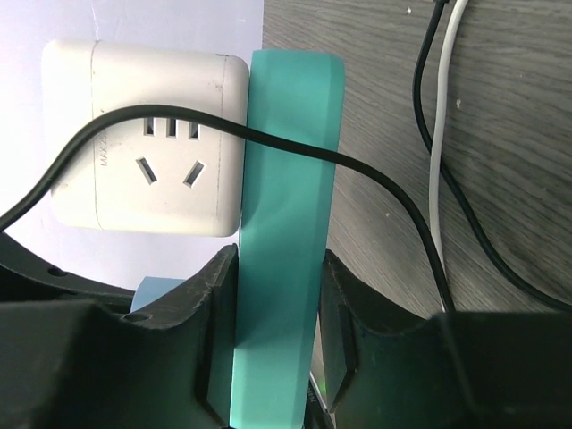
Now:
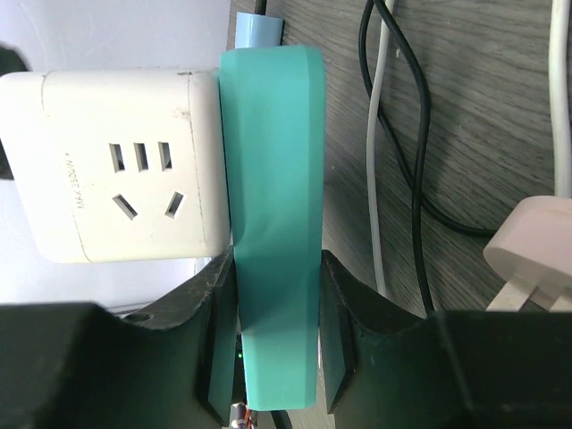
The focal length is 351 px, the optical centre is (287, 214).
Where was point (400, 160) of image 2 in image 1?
[471, 220]
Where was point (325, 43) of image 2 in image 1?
[371, 86]
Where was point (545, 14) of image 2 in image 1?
out of view
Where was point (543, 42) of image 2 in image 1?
out of view
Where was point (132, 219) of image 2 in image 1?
moved
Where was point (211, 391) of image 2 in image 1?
on the gripper
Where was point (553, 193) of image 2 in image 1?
out of view
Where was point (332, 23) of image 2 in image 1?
[377, 67]
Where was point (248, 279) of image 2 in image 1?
moved
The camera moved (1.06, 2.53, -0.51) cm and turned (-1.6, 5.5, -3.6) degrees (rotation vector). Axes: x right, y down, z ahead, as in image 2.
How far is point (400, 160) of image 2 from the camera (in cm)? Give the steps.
In image 1: (471, 220)
Lens distortion: small
Corrected for the turn = (471, 220) rotated by (1.6, -5.5, 3.6) degrees = (430, 220)
Disparity in y = 220 - 160 = 60 px
Pixels from centre = 220 - 214 = 6 px
Depth = (focal length * move down - pixels from centre * move ahead) / disparity = (351 * 2.53 - 6 * (-0.51)) / 60 = (888.03 - (-3.06)) / 60 = 891.09 / 60 = 14.9 cm
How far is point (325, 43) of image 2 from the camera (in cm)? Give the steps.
In image 1: (371, 86)
Lens distortion: small
Corrected for the turn = (371, 86) rotated by (1.6, -5.5, 3.6) degrees = (345, 82)
Disparity in y = 82 - 43 = 39 px
Pixels from centre = 82 - 214 = -132 px
Depth = (focal length * move down - pixels from centre * move ahead) / disparity = (351 * 2.53 - (-132) * (-0.51)) / 39 = (888.03 - 67.32) / 39 = 820.71 / 39 = 21.0 cm
